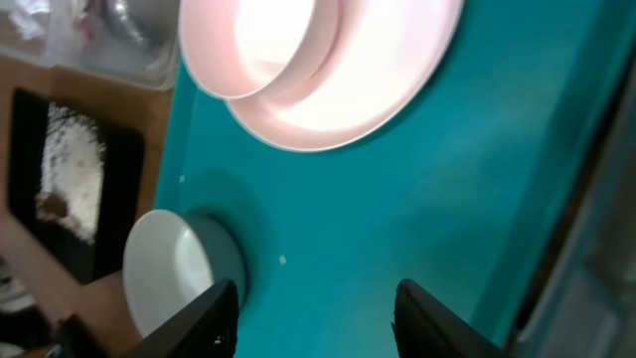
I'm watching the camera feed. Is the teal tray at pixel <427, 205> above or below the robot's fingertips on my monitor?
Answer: above
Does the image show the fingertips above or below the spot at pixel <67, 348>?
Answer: above
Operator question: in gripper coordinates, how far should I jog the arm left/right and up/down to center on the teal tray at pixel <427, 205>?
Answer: right 67 mm / down 24 mm
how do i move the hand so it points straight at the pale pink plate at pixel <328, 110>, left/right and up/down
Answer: right 8 mm / up 21 mm
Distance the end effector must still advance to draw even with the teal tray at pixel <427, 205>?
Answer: about 98 mm
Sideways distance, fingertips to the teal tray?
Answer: right 67 mm
